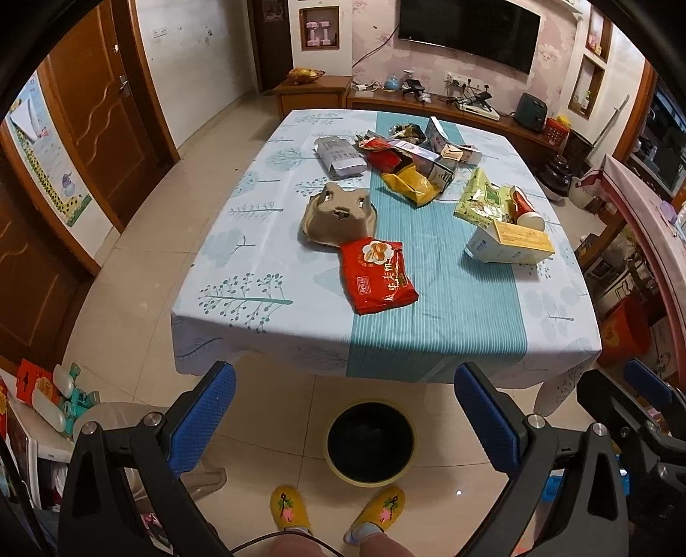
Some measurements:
- Q: distance between pixel 149,153 and pixel 495,454, in inches? Format: JSON
- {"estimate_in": 102.0}
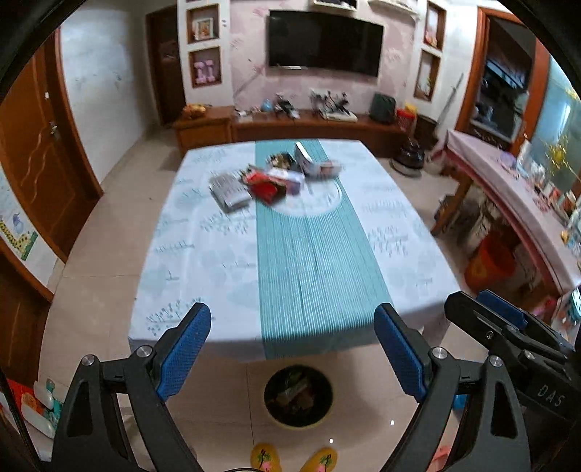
- Q: distance between pixel 170,260 and pixel 147,96, in inches? Format: JSON
- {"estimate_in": 137.9}
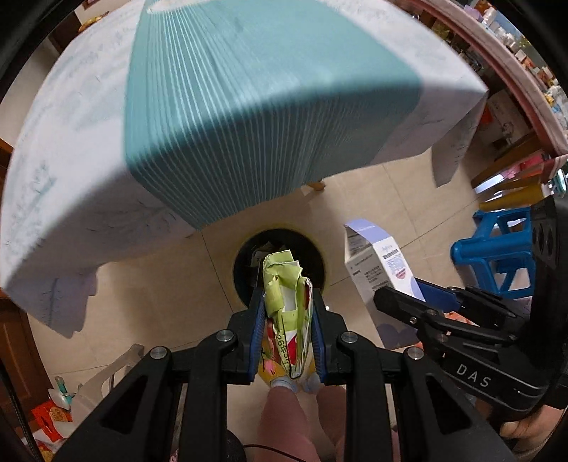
- Q: distance between pixel 115,171 and pixel 330,128, in inches? Format: JSON
- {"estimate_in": 5.8}
